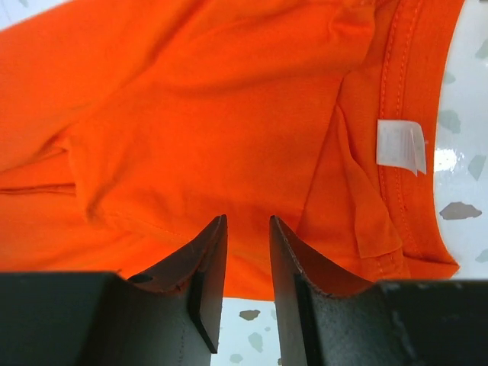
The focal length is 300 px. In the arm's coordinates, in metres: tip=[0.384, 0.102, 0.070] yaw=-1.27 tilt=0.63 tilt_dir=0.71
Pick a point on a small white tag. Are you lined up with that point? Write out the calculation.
Small white tag: at (400, 149)
Spot straight below the gripper: (269, 193)
Error right in the image: about 0.075 m
Error up in the image: about 0.031 m
Image right, in the arm's axes = (cos(yaw), sin(yaw)) = (cos(-1.27), sin(-1.27)) = (0.296, -0.955)
Image up, in the arm's axes = (-sin(yaw), cos(yaw)) = (0.955, 0.296)
Move = error right * image right + error up * image up = 0.075 * (0.296, -0.955) + 0.031 * (0.955, 0.296) = (0.052, -0.062) m
Target = tip + move = (0.384, 0.102) + (0.052, -0.062) = (0.436, 0.040) m
Distance to move = sqrt(0.052^2 + (-0.062)^2) = 0.081 m
Lined up (within 0.02 m)? 0.081 >= 0.02, so no
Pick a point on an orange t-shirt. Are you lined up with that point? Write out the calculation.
Orange t-shirt: at (158, 117)
Spot straight below the gripper: (269, 193)
Error right in the image: about -0.075 m
Error up in the image: about 0.046 m
Image right, in the arm's axes = (cos(yaw), sin(yaw)) = (cos(-1.27), sin(-1.27)) = (0.296, -0.955)
Image up, in the arm's axes = (-sin(yaw), cos(yaw)) = (0.955, 0.296)
Move = error right * image right + error up * image up = -0.075 * (0.296, -0.955) + 0.046 * (0.955, 0.296) = (0.022, 0.085) m
Target = tip + move = (0.384, 0.102) + (0.022, 0.085) = (0.406, 0.187) m
Distance to move = sqrt(0.022^2 + 0.085^2) = 0.088 m
Lined up (within 0.02 m)? 0.088 >= 0.02, so no
